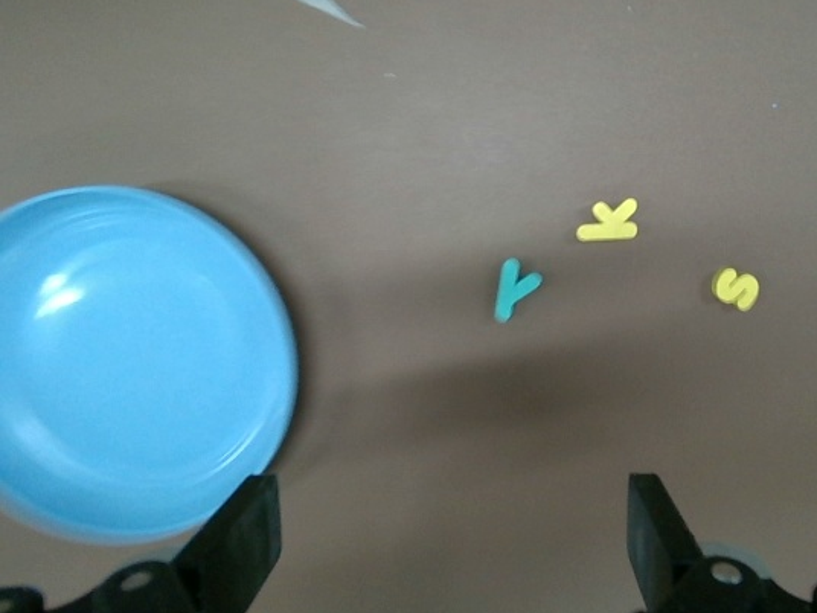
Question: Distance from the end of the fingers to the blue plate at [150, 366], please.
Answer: around 25.4 centimetres

